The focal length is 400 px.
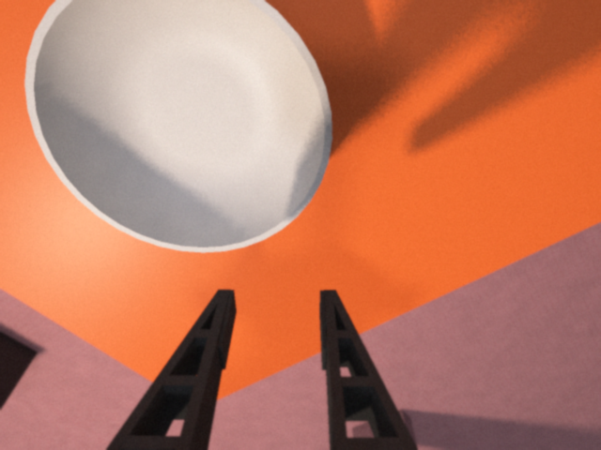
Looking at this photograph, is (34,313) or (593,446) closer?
(34,313)

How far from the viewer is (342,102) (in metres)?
0.179

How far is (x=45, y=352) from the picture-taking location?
1.297m

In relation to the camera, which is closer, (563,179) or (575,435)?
(563,179)

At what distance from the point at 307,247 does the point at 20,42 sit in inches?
6.33

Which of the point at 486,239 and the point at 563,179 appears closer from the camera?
the point at 563,179

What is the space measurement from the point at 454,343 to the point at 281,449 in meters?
0.891

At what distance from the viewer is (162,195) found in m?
0.193

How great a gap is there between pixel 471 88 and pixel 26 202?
22.6cm

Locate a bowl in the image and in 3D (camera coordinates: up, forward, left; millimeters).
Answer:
(180, 116), at (48, 178, 53)

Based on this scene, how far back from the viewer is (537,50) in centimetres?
16.7

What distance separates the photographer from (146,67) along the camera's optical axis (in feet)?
0.544

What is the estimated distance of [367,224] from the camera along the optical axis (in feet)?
0.713

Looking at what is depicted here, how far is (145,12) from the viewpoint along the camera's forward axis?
14.8cm

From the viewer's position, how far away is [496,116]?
0.183m

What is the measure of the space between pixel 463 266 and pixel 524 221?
0.135 feet

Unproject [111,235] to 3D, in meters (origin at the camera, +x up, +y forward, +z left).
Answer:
(-0.006, 0.221, 0.105)

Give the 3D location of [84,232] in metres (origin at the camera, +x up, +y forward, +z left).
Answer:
(-0.004, 0.220, 0.119)
